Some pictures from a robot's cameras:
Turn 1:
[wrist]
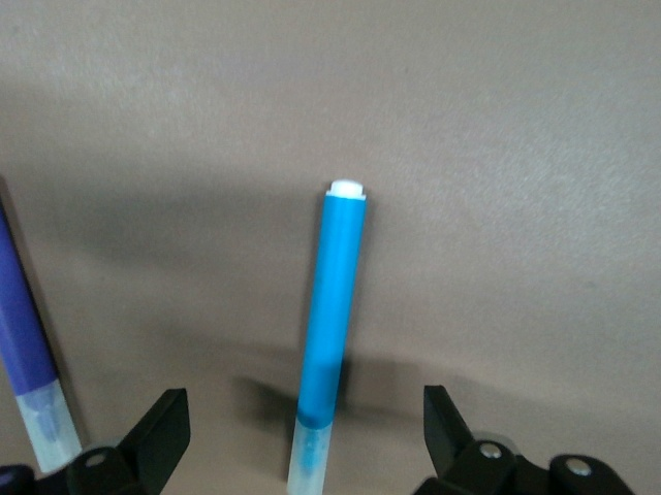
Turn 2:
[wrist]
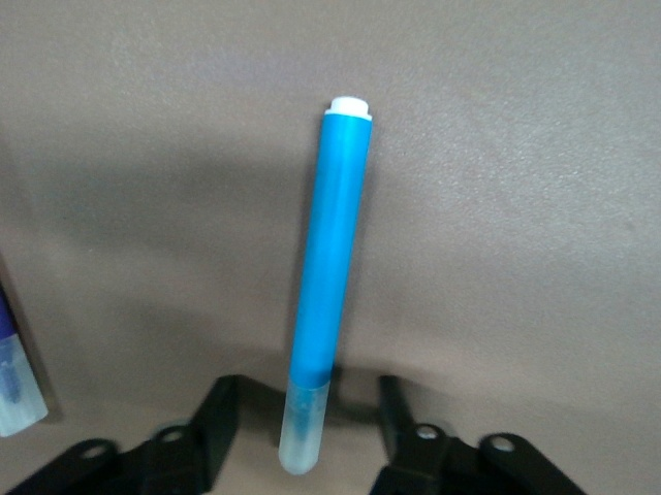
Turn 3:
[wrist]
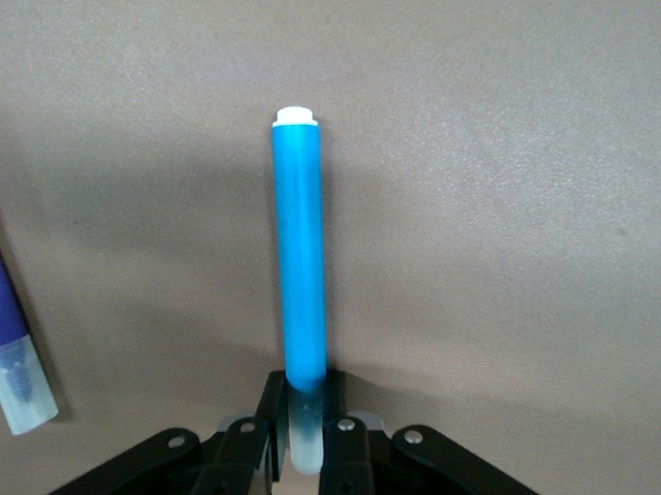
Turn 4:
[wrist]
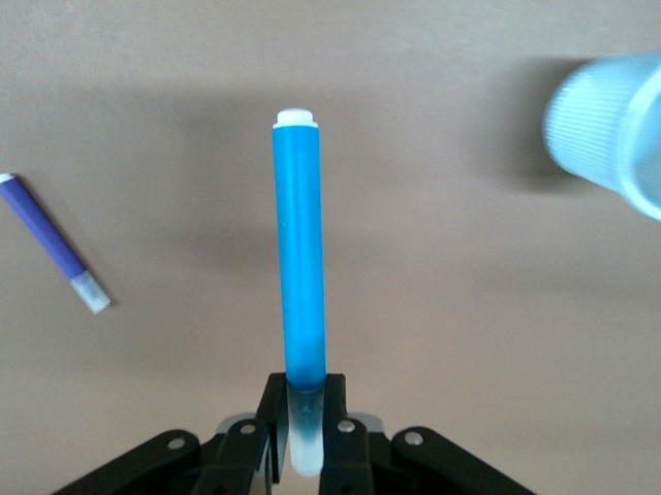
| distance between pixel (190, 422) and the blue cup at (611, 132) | 44 centimetres |
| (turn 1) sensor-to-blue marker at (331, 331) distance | 15 centimetres |
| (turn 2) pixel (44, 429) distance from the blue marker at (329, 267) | 14 centimetres |
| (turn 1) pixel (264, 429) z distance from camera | 17 centimetres |
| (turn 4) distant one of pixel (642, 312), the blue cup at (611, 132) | Pixel (642, 312) |
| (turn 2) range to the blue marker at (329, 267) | 13 centimetres |
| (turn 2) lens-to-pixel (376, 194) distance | 14 centimetres |
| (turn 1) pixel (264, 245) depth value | 16 centimetres |
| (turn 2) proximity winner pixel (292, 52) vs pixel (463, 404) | Pixel (292, 52) |
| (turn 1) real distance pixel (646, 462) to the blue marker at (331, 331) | 14 centimetres |
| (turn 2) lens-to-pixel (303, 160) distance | 14 centimetres |
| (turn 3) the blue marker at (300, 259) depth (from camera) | 13 centimetres |
